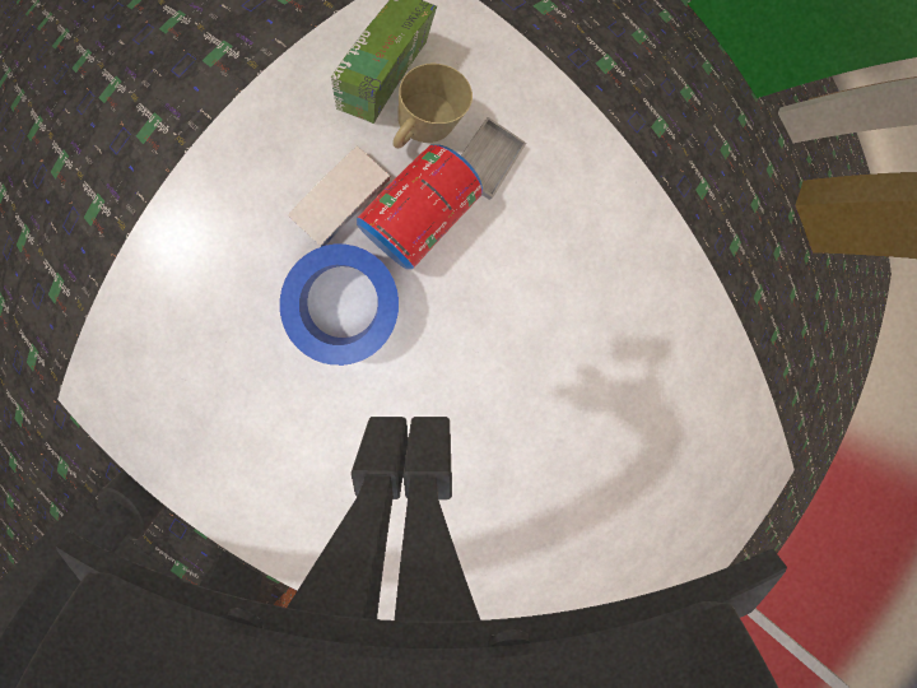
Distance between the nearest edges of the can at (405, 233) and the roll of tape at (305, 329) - 11 mm
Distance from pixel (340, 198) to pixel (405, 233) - 92 mm
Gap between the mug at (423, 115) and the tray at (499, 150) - 24 mm
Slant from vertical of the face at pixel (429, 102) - 90 deg
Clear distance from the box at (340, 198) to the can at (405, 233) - 11 mm
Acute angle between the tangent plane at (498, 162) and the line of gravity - 89 deg
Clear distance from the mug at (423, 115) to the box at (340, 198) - 24 mm
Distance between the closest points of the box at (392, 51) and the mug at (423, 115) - 13 mm
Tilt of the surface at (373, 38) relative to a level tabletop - 0 deg
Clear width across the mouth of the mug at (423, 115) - 70 mm
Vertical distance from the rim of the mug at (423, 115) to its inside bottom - 60 mm
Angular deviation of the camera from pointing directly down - 17 deg
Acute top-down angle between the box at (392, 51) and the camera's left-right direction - 65 deg
